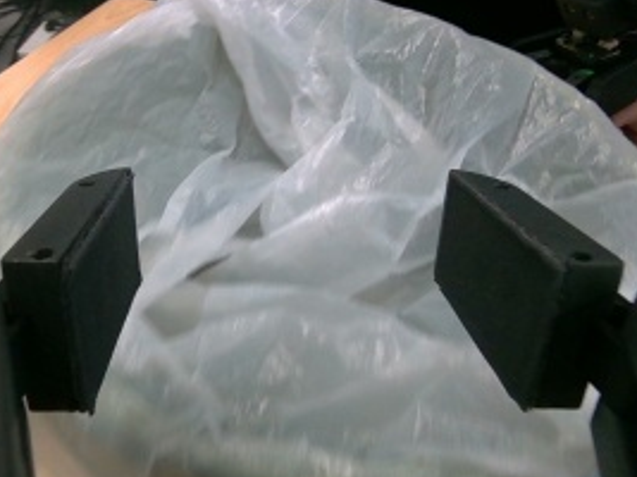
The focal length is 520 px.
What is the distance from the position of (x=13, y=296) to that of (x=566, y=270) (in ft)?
0.264

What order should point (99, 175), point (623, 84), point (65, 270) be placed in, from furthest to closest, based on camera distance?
point (623, 84), point (99, 175), point (65, 270)

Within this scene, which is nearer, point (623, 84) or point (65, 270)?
point (65, 270)

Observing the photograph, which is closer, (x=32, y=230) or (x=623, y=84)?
(x=32, y=230)

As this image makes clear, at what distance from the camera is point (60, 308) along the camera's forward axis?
72 millimetres

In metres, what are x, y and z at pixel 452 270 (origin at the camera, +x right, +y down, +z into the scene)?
(0.028, 0.007, 0.116)

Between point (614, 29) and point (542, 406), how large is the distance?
321 mm

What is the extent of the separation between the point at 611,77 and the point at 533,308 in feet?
0.977

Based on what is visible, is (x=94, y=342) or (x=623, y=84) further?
(x=623, y=84)

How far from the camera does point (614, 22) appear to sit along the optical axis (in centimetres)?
32.7

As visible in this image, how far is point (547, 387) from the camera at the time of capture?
0.086 metres

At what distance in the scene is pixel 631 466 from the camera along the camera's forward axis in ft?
0.241

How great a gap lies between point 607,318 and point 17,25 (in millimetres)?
2095

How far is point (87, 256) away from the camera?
0.078 metres

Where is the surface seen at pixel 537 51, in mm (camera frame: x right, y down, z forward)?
(150, -130, 372)

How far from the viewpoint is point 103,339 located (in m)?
0.087

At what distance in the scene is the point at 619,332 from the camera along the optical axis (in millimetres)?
80

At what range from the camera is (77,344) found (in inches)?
2.98

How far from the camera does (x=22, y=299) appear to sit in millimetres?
71

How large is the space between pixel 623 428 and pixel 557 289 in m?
0.020

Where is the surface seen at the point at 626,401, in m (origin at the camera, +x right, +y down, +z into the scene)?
(0.041, 0.022, 0.076)

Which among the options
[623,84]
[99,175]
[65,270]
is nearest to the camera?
[65,270]
